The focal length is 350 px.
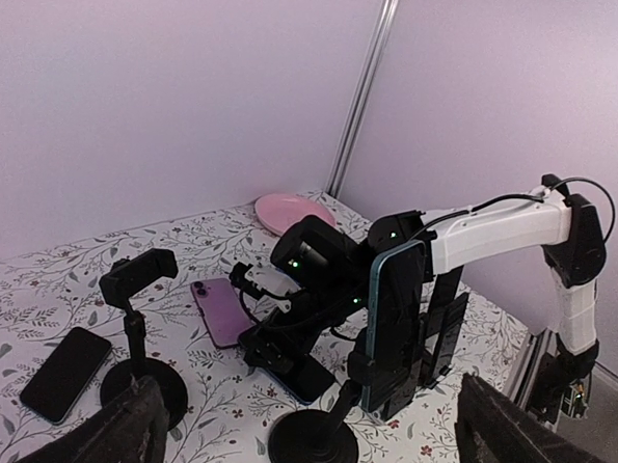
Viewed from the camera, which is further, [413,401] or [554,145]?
[554,145]

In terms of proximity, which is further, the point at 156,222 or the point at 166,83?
the point at 156,222

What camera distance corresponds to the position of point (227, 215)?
31.73 inches

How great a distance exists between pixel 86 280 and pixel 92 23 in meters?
0.413

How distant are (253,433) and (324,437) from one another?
9.0 centimetres

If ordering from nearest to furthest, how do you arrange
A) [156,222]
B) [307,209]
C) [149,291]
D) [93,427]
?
[93,427] < [149,291] < [156,222] < [307,209]

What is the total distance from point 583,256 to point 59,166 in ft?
2.545

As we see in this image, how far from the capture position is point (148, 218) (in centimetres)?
67.8

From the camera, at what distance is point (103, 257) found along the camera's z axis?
56.4 cm

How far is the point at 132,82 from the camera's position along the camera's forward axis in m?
0.508

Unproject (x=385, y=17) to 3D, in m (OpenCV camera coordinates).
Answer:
(0.209, -0.579, 0.824)

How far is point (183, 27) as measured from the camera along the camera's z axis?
51.5 cm

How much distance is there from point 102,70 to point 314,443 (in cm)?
61.6

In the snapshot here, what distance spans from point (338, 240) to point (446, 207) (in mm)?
574

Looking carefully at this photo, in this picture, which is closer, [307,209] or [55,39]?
[55,39]

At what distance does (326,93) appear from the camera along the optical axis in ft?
2.831

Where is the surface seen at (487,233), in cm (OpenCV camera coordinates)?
(19.3, 0.3, 35.0)

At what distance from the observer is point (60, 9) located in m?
0.355

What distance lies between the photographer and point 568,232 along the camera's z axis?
1.110ft

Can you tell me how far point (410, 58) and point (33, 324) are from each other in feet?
3.247

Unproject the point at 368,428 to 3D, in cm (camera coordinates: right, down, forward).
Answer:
(8.0, 26.8, 42.7)

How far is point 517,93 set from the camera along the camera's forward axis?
66.3 cm

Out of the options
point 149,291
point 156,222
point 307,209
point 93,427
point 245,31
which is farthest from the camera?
point 307,209
